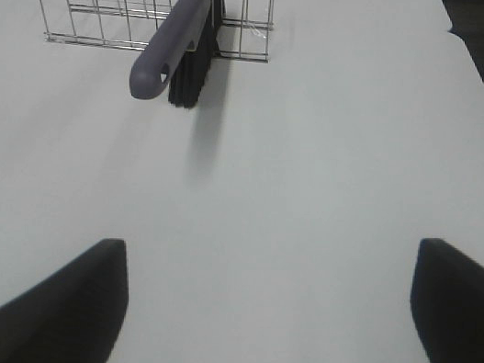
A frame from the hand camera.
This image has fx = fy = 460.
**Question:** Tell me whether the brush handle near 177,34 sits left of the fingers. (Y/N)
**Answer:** Y

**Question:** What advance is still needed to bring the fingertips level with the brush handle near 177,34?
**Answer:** 13.7in

